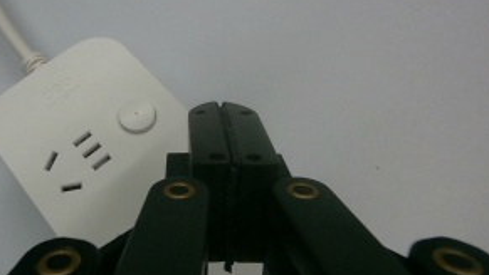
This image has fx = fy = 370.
**Question:** Jaw opening for the button @ (136, 113), in centimeters? Return JSON.
**Answer:** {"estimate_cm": 1.4}

**Question:** Camera-to-button @ (136, 113) range, in centimeters? Return JSON.
**Answer:** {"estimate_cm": 14.2}

